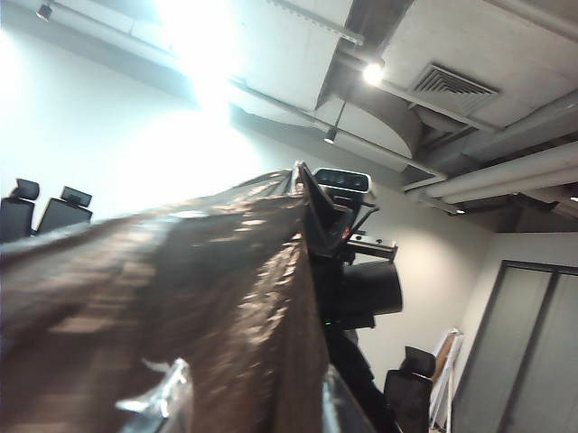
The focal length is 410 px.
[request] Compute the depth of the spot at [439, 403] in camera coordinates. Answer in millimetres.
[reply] Somewhere near 4645 millimetres.
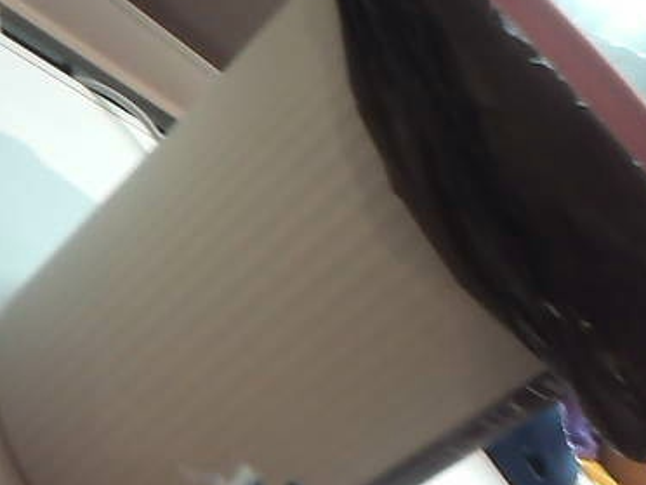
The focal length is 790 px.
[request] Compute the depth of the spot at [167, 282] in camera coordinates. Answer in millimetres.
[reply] Somewhere near 303 millimetres.
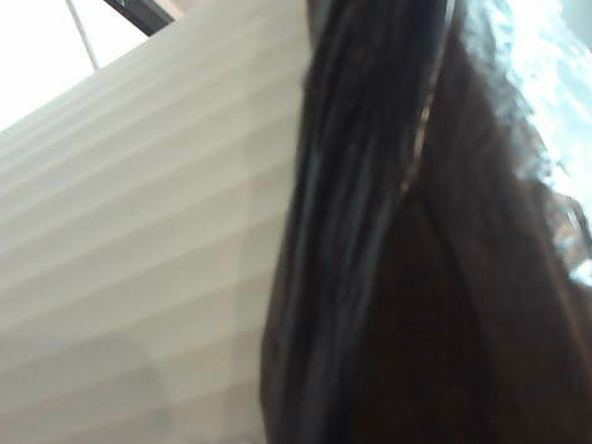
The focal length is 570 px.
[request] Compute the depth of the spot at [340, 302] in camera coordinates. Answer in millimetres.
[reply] Somewhere near 85 millimetres.
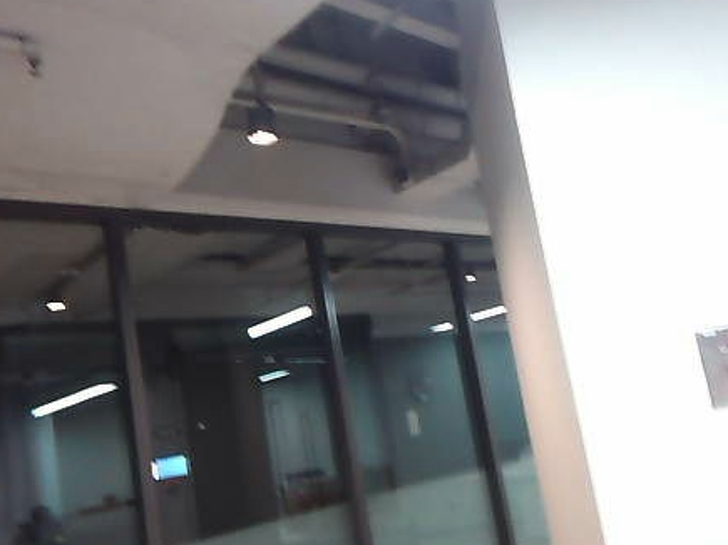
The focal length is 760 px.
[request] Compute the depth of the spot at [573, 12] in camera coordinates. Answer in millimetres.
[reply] Somewhere near 2398 millimetres.
